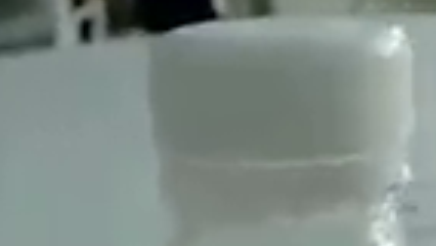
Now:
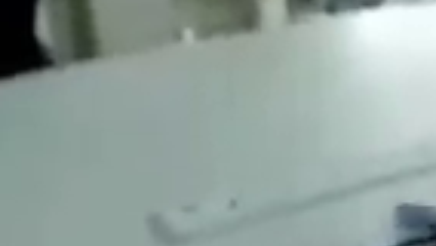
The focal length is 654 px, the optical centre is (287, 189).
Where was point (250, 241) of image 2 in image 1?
out of view
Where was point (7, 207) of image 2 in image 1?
[139, 172]
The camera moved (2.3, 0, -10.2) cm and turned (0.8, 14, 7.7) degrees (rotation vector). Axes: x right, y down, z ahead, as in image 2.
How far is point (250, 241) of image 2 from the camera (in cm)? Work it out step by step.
Match in image 1: out of view, so can't triangulate
Estimated depth ≈ 47.4 cm
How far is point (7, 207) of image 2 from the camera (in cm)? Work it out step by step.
Match in image 1: (139, 172)
Lens distortion: too large to triangulate
Estimated depth ≈ 54.8 cm
